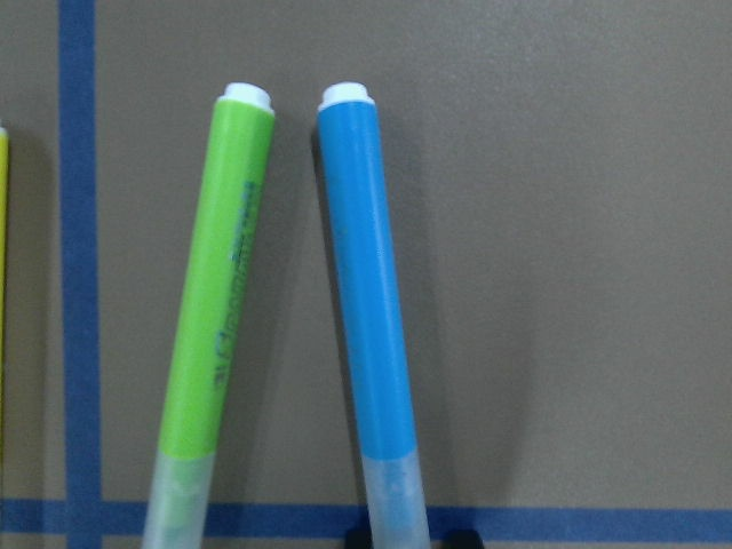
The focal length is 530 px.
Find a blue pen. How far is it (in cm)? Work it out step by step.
Position in the image: (347, 117)
Edge pixels: (343, 320), (400, 313)
Size in pixels = sqrt((400 - 343)**2 + (320 - 313)**2) = 57 px
Physical size ~ 1.5 cm
Depth = focal length * physical size / size in pixels = 530 * 1.5 / 57 = 13.9 cm
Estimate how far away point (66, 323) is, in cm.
14.8
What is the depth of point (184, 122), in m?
0.147
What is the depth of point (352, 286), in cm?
13.2
